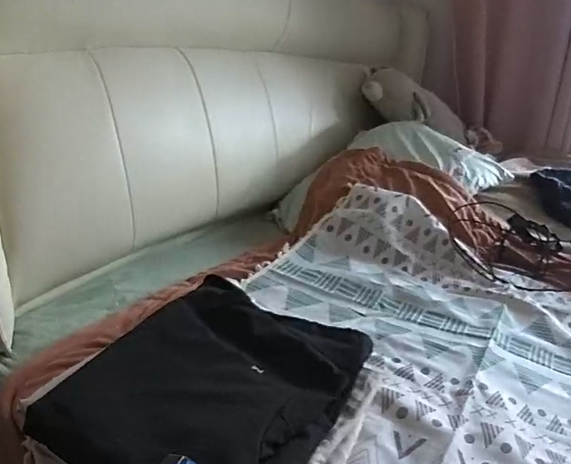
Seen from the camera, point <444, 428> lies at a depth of 48 cm.
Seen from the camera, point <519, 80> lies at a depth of 161 cm.
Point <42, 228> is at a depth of 66 cm.
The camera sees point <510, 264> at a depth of 100 cm.
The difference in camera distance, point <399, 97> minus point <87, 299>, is 64 cm.
